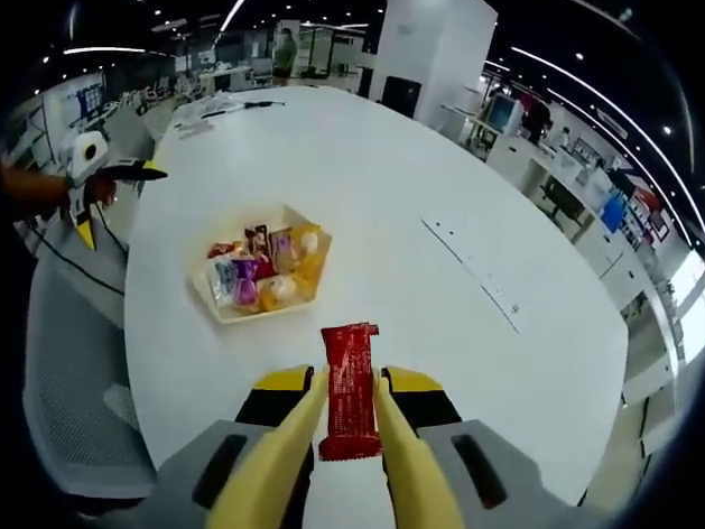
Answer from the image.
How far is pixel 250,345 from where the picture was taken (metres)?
~0.260 m
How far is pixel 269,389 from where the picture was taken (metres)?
~0.081 m
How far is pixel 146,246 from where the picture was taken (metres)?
~0.317 m
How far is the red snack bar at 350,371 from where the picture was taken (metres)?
~0.125 m
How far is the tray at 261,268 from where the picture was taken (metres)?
~0.310 m
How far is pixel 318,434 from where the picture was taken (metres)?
~0.209 m
